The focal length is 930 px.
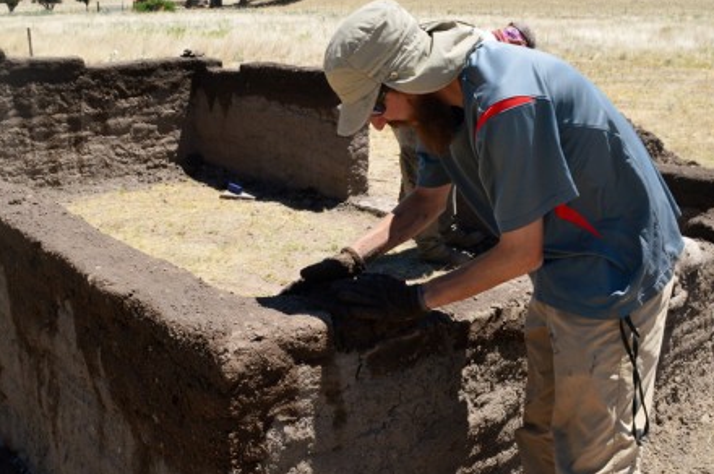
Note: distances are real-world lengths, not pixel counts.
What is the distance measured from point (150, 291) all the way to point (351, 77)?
974mm

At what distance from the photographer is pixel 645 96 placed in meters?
17.6

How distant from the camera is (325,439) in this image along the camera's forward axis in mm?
2899

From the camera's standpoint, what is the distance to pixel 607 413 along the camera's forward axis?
9.27 feet

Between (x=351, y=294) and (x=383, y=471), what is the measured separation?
0.68 meters

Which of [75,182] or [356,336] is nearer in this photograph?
[356,336]

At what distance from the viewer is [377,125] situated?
2.82 m

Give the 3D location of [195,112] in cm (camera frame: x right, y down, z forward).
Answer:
(-191, -147, 1095)

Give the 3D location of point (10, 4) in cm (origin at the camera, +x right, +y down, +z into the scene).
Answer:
(-2443, -1642, 6506)

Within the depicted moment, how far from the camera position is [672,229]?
116 inches

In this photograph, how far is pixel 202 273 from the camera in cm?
756

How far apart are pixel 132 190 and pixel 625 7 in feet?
153

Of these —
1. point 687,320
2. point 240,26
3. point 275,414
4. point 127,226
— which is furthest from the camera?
point 240,26

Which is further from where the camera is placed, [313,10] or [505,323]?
[313,10]

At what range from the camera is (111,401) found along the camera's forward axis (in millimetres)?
3250

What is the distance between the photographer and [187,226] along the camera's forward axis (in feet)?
29.6

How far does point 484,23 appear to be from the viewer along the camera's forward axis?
35.3 m

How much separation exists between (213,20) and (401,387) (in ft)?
108

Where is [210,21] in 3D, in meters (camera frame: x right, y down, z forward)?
(-5.25, -7.68, 33.04)

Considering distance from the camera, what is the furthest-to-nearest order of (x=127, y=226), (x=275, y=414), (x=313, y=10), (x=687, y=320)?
(x=313, y=10) → (x=127, y=226) → (x=687, y=320) → (x=275, y=414)

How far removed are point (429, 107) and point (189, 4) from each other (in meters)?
63.4

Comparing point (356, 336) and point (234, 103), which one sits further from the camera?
point (234, 103)

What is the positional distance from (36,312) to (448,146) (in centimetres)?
191
